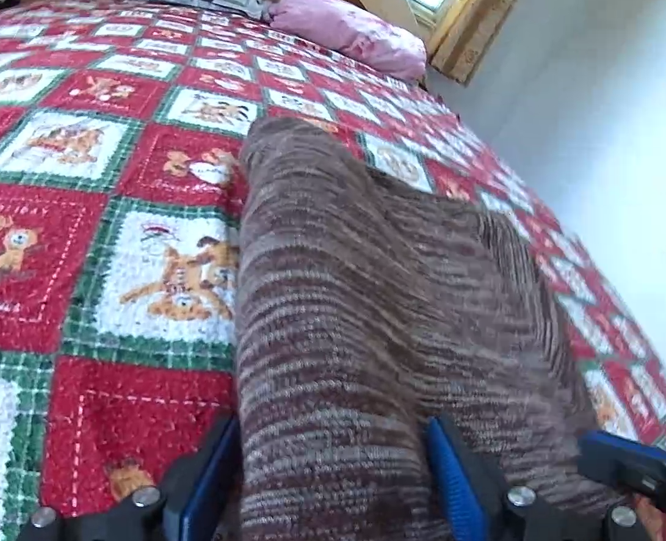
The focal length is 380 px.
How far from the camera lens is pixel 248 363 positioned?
0.320 ft

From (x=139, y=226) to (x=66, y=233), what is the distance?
33 millimetres

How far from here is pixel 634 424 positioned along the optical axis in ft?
0.75

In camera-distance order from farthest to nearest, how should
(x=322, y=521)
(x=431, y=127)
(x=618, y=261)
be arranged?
(x=618, y=261) > (x=431, y=127) > (x=322, y=521)

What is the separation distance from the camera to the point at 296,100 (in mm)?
384

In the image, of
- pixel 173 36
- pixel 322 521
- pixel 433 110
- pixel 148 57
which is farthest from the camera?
pixel 433 110

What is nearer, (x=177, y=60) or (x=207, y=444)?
(x=207, y=444)

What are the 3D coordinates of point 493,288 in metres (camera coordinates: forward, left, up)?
(0.197, -0.090, -0.008)

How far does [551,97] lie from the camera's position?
5.475 feet

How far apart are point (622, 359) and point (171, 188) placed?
0.45 metres

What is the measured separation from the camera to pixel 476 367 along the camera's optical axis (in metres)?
0.14

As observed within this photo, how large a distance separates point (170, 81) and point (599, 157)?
5.958 feet

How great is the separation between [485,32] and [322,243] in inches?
69.42

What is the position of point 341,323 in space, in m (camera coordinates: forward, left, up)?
(0.101, -0.002, -0.014)

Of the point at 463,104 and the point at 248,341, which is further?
the point at 463,104

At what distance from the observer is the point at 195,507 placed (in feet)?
0.21

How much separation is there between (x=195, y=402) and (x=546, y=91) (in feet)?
7.56

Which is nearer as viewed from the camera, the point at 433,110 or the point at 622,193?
the point at 433,110

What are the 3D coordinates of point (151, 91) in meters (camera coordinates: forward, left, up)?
(0.249, 0.142, 0.148)

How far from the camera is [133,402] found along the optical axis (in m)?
0.09

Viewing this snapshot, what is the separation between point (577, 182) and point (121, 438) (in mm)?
1919

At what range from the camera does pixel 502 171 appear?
68.8 centimetres

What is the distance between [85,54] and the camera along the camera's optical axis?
273mm
